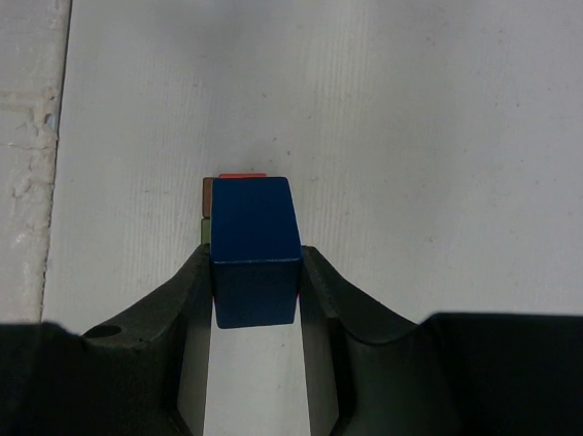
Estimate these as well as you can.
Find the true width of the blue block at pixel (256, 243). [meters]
0.029 m
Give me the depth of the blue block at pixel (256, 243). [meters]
0.133 m
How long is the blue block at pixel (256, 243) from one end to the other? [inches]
2.2 in
